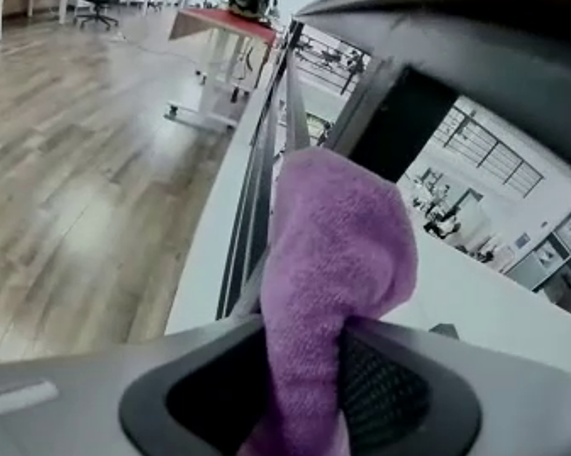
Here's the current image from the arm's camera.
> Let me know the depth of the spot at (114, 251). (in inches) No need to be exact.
The depth is 36 inches.
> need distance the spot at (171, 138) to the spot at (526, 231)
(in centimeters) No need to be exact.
831 centimeters or so.
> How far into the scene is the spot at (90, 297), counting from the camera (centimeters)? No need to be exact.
That's 78 centimeters.
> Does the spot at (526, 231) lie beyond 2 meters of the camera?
yep
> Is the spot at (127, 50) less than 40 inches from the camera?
nope
